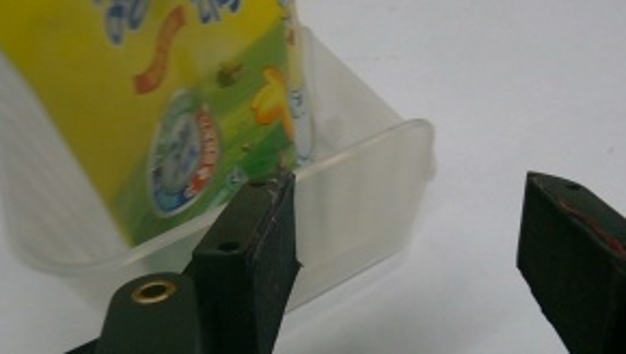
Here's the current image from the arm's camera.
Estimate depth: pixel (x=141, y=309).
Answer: 0.068 m
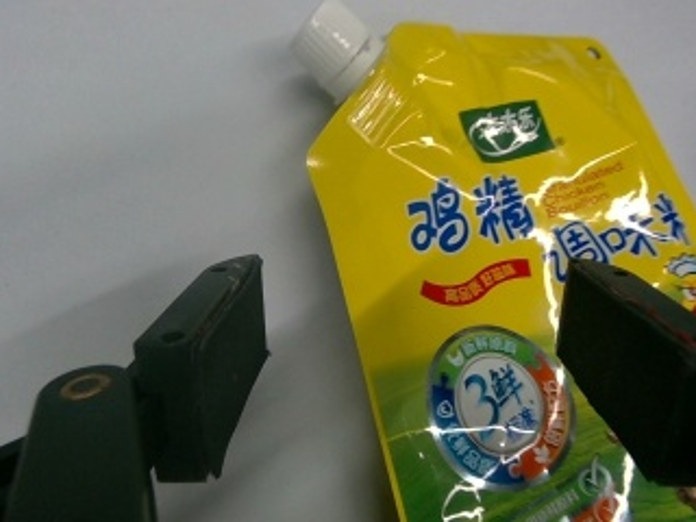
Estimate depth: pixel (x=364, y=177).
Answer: 0.133 m
